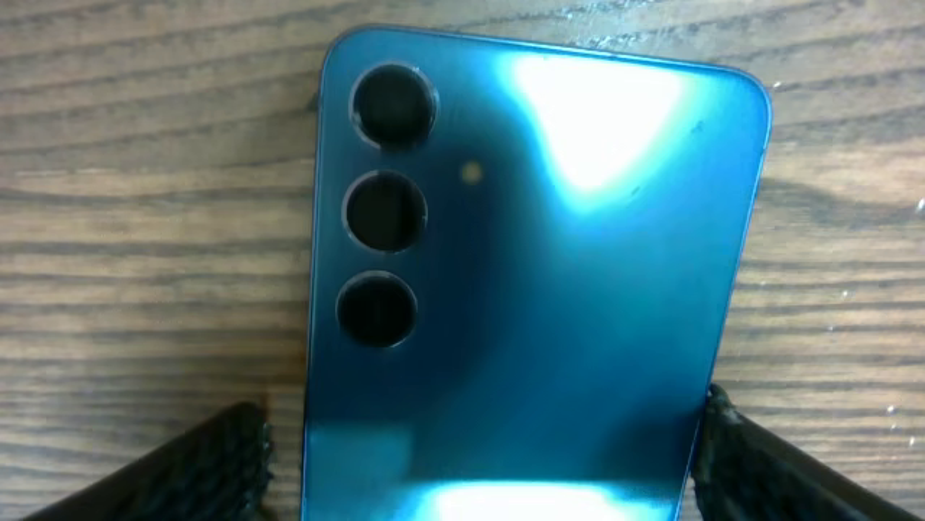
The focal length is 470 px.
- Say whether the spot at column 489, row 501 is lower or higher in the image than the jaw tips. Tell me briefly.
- In the image, the spot at column 489, row 501 appears lower than the jaw tips.
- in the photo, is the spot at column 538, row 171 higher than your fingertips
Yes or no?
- Yes.
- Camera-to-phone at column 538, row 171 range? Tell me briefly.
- 7.8 cm.
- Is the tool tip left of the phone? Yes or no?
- Yes.
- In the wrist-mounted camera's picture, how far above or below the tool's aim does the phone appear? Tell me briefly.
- Should be 5.1 cm up.
